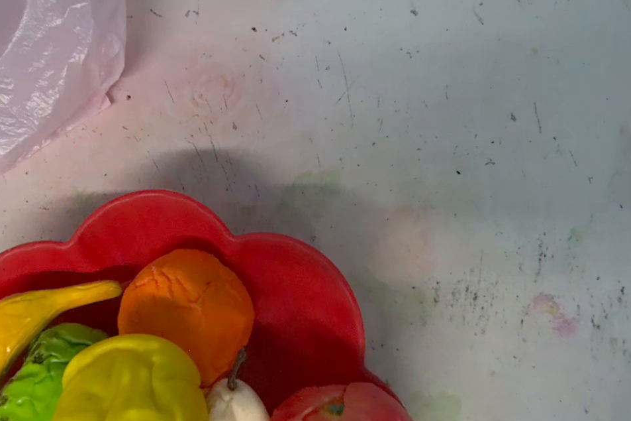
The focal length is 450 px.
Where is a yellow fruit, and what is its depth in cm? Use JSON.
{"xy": [129, 420], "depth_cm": 15.9}
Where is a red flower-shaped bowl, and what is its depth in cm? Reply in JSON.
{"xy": [306, 349], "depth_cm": 23.6}
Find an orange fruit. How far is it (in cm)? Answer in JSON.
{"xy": [187, 301], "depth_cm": 21.1}
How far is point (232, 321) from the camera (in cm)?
22.0
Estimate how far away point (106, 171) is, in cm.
29.4
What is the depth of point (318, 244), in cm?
27.8
